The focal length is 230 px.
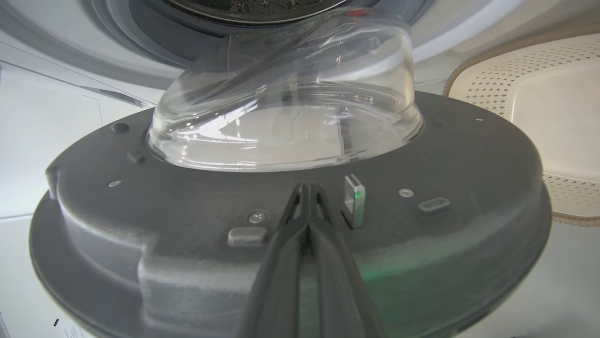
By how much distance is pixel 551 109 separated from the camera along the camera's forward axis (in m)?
0.333

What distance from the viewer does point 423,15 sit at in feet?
0.778

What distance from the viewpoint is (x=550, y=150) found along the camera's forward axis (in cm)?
35.6

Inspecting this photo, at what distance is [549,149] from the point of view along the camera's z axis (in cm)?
35.6

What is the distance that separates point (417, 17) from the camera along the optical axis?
0.242m

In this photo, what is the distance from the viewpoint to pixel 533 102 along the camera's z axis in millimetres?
335

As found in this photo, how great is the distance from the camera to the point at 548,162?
36.0 centimetres
